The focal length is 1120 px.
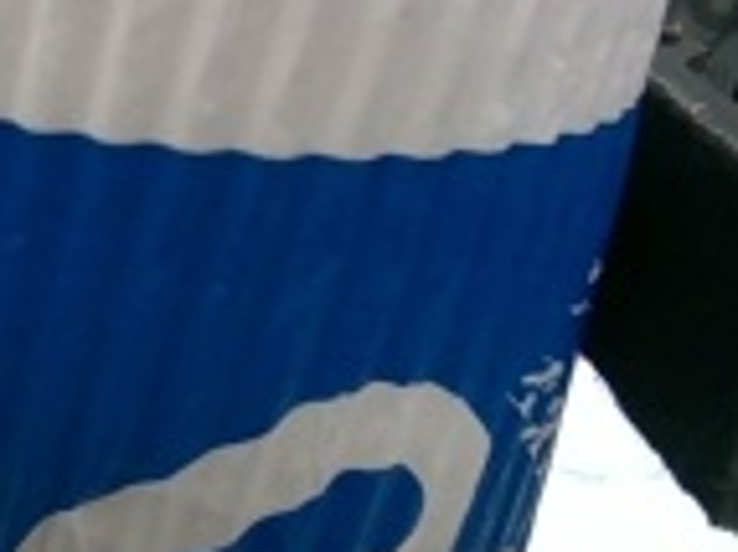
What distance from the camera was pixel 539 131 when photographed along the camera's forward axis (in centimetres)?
7.0

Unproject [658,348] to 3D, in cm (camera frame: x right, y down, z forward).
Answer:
(2.2, 0.5, 9.8)

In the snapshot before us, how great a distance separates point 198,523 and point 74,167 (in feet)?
0.08

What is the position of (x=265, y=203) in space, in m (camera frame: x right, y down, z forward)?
(-0.006, -0.004, 0.062)

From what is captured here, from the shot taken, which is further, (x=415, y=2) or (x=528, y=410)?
(x=528, y=410)

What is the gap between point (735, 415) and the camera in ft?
0.29

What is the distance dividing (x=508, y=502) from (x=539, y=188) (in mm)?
26

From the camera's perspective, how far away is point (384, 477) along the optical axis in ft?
0.24

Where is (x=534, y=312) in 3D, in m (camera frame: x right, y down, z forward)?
(0.010, 0.002, 0.079)

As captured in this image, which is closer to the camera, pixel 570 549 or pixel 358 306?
pixel 358 306

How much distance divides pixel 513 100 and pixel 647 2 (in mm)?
14

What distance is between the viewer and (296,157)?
0.06 metres

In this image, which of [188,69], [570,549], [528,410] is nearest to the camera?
[188,69]

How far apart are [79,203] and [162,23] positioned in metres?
0.01

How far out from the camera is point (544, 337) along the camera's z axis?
8.2 cm

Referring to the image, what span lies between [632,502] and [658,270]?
20.6 centimetres

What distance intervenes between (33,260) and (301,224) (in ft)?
0.05

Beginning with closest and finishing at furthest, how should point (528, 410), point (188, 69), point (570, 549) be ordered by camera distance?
1. point (188, 69)
2. point (528, 410)
3. point (570, 549)

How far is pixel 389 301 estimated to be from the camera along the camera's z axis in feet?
0.22

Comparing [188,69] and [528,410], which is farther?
[528,410]

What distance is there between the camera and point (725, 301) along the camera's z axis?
0.294ft

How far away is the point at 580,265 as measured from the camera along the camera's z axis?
0.08 m

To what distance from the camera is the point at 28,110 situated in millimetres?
58
